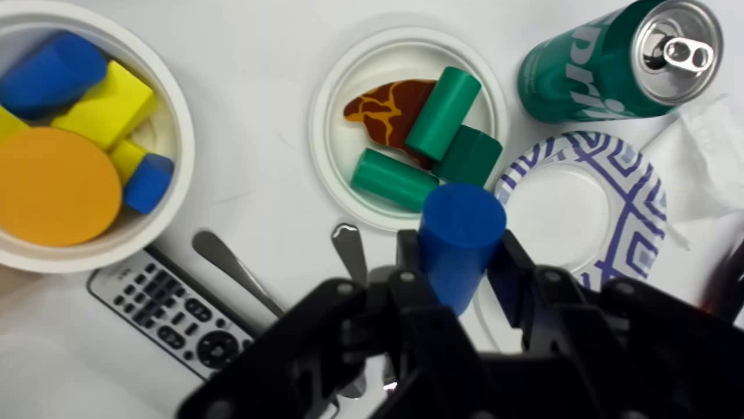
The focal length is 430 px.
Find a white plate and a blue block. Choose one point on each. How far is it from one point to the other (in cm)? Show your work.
White plate: at (336, 139), depth ≈ 32.3 cm
Blue block: at (461, 219), depth ≈ 15.1 cm
Offset across the image ≈ 8.3 cm
Depth offset = 32.3 - 15.1 = 17.2 cm
Total distance = √(offset across the image² + depth offset²) = √(8.3² + 17.2²) = 19.1 cm
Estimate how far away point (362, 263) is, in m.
0.34
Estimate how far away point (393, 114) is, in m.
0.32
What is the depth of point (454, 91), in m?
0.29
